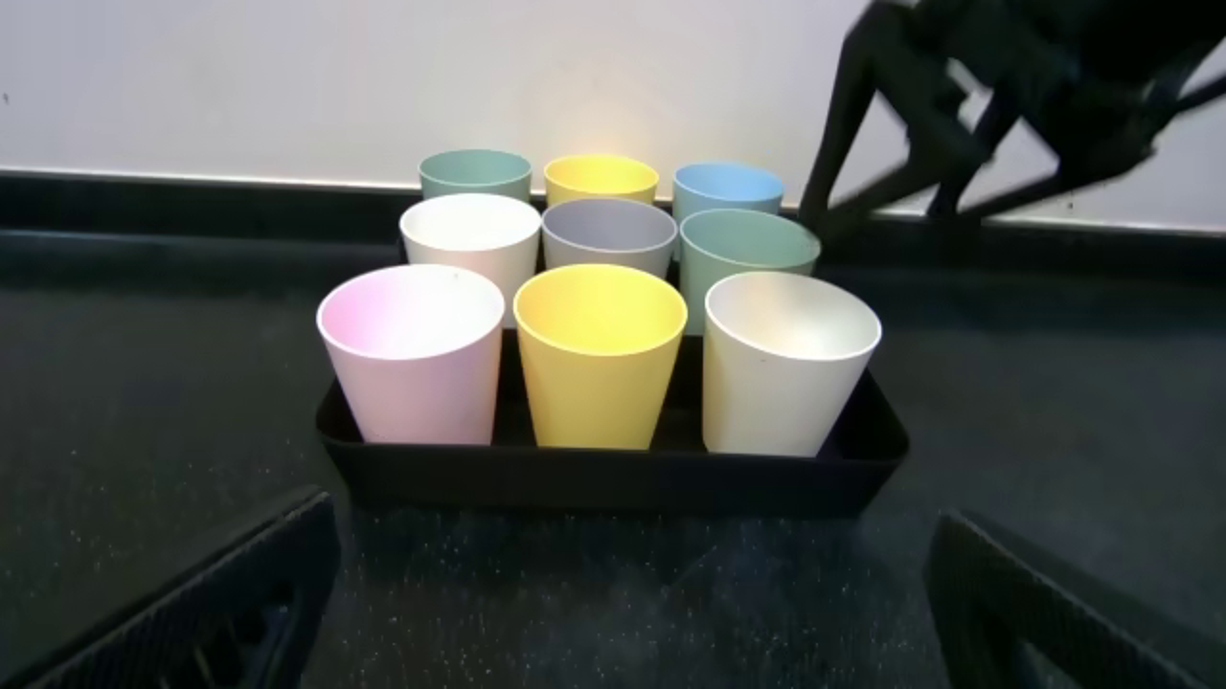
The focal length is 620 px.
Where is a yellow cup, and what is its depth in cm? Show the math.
Location: (598, 312)
Edges: (596, 447), (601, 265)
Apparent size = sqrt((601 - 596)^2 + (447 - 265)^2) = 182 px
True size ≈ 9.1 cm
Distance = focal length * true size / apparent size = 620 * 9.1 / 182 = 31.0 cm
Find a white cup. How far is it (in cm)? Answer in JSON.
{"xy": [794, 332], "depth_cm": 31.3}
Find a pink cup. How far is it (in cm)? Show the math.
Location: (410, 318)
Edges: (410, 266), (410, 443)
Apparent size = 443 - 266 = 177 px
True size ≈ 8.2 cm
Distance = focal length * true size / apparent size = 620 * 8.2 / 177 = 28.7 cm
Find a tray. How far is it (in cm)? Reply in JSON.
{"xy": [508, 475], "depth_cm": 27.7}
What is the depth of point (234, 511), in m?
0.282
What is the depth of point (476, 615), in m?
0.247
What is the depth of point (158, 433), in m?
0.321
